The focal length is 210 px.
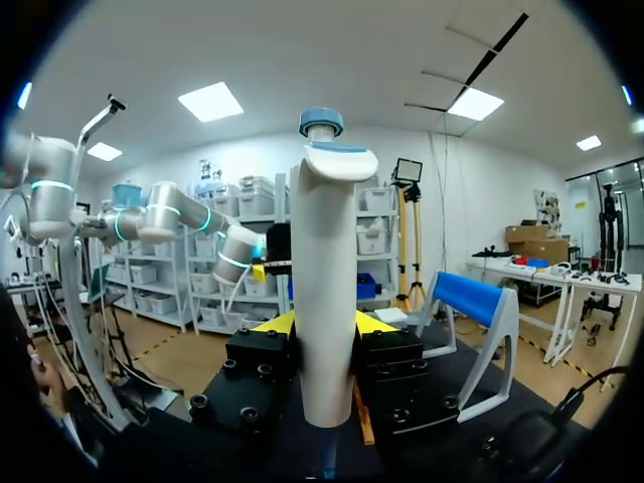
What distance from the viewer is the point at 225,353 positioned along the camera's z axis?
172.8 centimetres

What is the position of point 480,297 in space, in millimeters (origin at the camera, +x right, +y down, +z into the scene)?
(286, 116, 306)

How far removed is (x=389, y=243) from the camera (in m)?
2.410

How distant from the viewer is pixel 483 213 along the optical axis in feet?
8.356

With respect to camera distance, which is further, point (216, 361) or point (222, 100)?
point (222, 100)

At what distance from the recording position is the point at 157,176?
264.9cm

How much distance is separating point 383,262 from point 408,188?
935mm

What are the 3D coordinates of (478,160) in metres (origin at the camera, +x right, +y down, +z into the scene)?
(2.400, -1.178, 2.572)

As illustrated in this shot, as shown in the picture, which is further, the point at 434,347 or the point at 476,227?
the point at 476,227

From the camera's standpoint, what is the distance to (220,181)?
103.05 inches

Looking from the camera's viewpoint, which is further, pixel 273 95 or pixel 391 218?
pixel 391 218

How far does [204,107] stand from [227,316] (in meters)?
2.359

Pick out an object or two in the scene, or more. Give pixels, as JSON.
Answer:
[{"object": "pipette", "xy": [324, 252]}]

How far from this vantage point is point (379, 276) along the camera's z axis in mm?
2532

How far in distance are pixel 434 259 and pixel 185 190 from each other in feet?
12.050

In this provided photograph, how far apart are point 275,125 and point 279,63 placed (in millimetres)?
1137

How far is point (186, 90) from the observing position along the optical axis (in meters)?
1.421

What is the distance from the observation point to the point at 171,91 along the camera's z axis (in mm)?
1340
